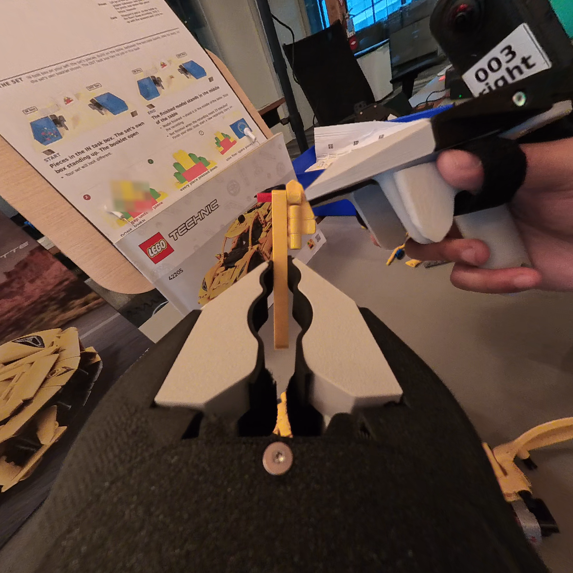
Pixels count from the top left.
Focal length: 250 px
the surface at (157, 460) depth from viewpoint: 2 inches
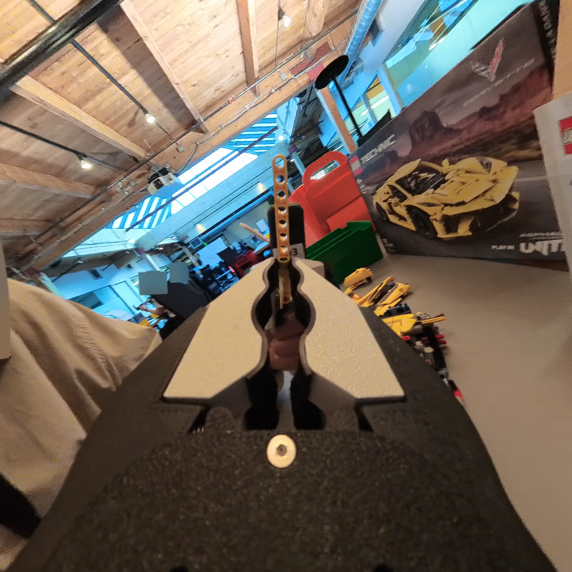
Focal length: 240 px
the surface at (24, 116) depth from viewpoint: 107 inches
